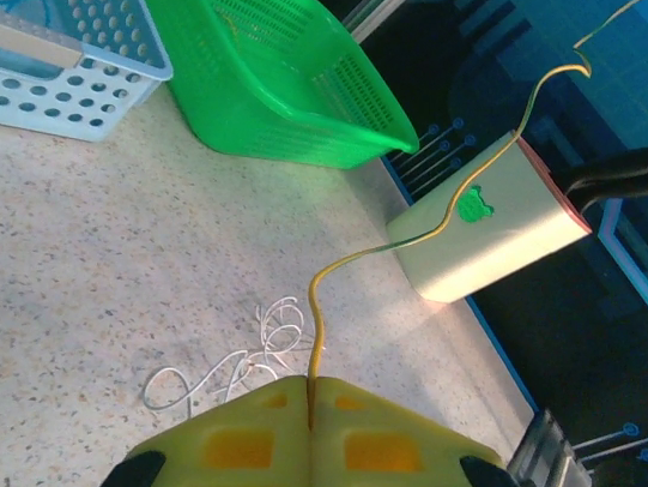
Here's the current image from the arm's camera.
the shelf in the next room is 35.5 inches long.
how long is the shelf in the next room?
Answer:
the shelf in the next room is 35.5 inches long.
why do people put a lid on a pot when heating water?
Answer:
a lid keeps the heat in, so the water boils faster.
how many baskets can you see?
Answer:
two baskets
If I'm looking through this camera, how far away is the cream box near (x=484, y=228)? Answer in a sentence.
Answer:
The camera is 55.7cm from the cream box near (x=484, y=228).
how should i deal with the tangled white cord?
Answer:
untangle it gently, don't yank
Do you think the point at (x=383, y=284) or the point at (x=108, y=395) is closer to the camera? Tell me briefly.
Answer:
Going with the point at (x=108, y=395).
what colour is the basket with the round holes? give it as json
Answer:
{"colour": "light blue"}
